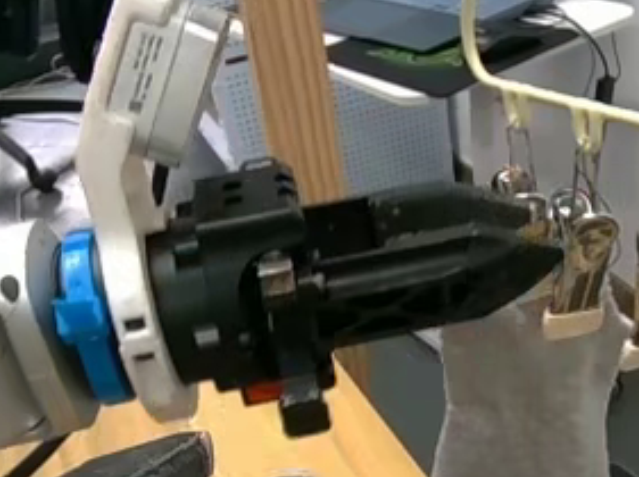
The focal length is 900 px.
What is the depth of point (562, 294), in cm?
28.2
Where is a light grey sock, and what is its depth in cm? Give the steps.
Pixel: (521, 464)
Opposite edges: (441, 433), (605, 446)
Span in the image = sqrt((605 - 441)**2 + (446 - 433)**2) = 165 px
Actual span ~ 6.8 cm
Distance = focal length * actual span / span in the image = 900 * 6.8 / 165 = 37.1 cm
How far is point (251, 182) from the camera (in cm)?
25.2
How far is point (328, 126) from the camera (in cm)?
56.4
